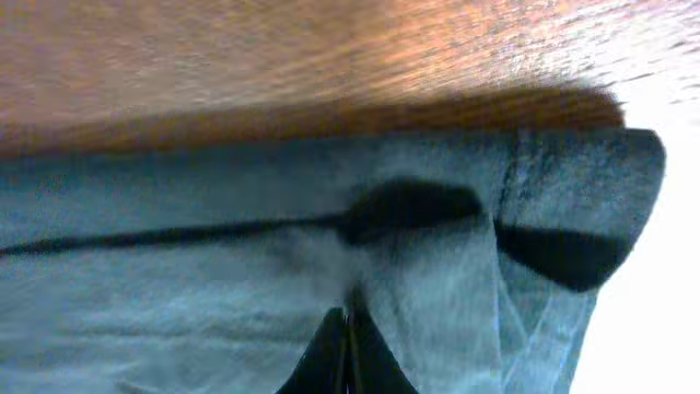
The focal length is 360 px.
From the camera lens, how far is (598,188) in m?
0.07

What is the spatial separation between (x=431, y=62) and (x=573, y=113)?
0.03 m

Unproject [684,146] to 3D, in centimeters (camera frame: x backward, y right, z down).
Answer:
(-7.2, 6.9, -1.0)

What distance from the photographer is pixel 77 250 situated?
0.12 metres

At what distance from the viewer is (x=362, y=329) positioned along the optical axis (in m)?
0.08

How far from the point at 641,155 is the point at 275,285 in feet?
0.32

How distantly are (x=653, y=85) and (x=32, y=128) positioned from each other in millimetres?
156

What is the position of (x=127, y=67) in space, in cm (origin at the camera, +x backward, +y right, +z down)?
(-8.7, -5.4, -3.2)

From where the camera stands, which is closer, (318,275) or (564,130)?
(564,130)

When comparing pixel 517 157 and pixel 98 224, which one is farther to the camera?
pixel 98 224

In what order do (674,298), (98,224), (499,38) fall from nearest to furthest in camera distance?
1. (499,38)
2. (674,298)
3. (98,224)

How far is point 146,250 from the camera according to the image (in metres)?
0.12

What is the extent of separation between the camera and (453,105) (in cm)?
7.7

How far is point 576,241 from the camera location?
0.08m

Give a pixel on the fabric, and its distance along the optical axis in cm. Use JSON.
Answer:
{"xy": [275, 252], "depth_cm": 10.4}

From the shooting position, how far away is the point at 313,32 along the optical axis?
7.5cm

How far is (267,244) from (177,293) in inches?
1.71

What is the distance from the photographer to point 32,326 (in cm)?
14.5
